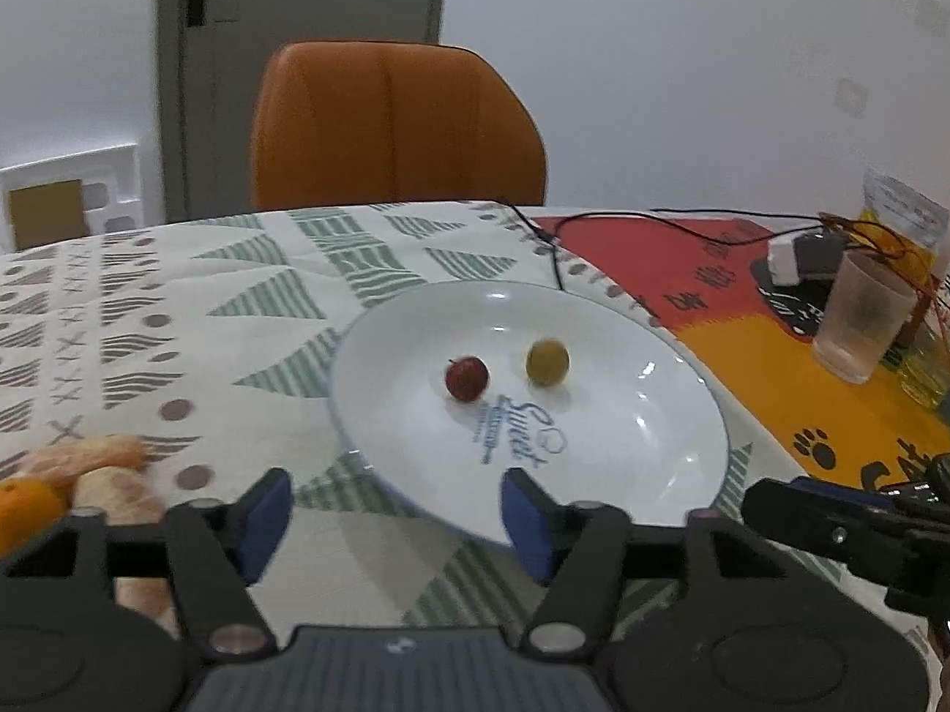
In this photo, of the white plate at [640, 469] and the orange chair at [396, 126], the one closer to the camera is the white plate.
The small red fruit at [467, 377] appears at a camera distance of twenty-eight centimetres.
The depth of the small green-yellow fruit at [548, 362] is thirty centimetres.
